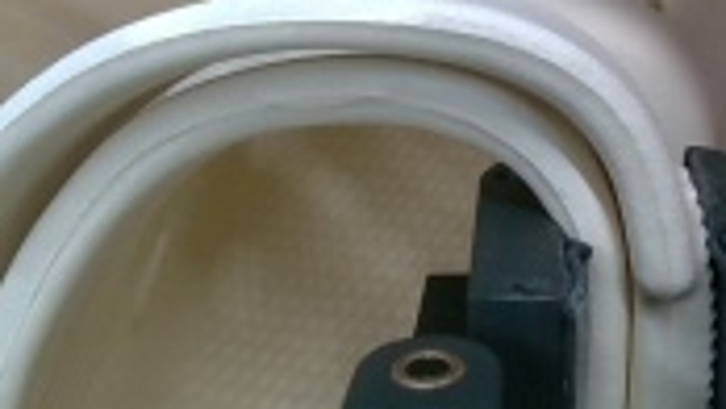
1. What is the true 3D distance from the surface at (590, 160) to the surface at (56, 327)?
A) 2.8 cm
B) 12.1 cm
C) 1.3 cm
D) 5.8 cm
D
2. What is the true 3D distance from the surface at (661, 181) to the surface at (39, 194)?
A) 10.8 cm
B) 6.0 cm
B
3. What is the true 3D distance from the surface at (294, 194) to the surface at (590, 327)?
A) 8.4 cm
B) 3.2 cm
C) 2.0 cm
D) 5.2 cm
A
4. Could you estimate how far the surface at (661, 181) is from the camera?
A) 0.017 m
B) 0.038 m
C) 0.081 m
C
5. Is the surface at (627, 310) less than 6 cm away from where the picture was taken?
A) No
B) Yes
A
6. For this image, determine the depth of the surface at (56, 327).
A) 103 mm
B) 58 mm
A
